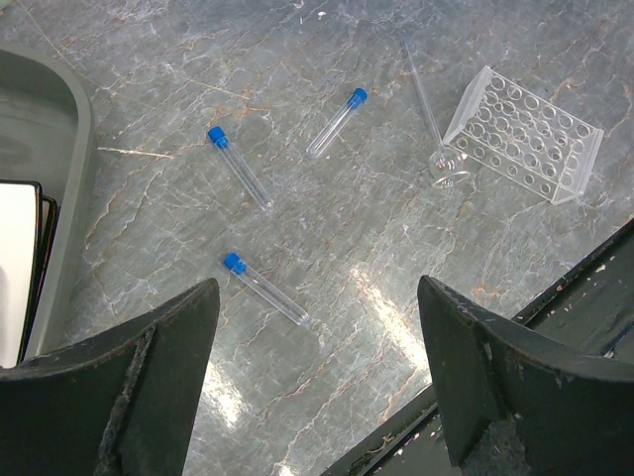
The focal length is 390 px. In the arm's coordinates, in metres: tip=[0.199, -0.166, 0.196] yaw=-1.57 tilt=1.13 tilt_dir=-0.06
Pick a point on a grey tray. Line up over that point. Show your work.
Grey tray: at (47, 148)
Spot straight below the gripper: (292, 314)
Error right in the picture: about -0.210 m
Error up in the picture: about 0.134 m
Picture right, in the arm's axes = (cos(yaw), sin(yaw)) = (cos(-1.57), sin(-1.57)) = (0.001, -1.000)
Picture up, in the arm's axes = (-sin(yaw), cos(yaw)) = (1.000, 0.001)
Move = error right * picture right + error up * picture up = -0.210 * (0.001, -1.000) + 0.134 * (1.000, 0.001) = (0.134, 0.210) m
Target = tip + move = (0.199, -0.166) + (0.134, 0.210) = (0.333, 0.044) m
Length of the move = sqrt(0.134^2 + 0.210^2) = 0.249 m
Lined up to begin with (within 0.02 m)? 0.249 >= 0.02, so no
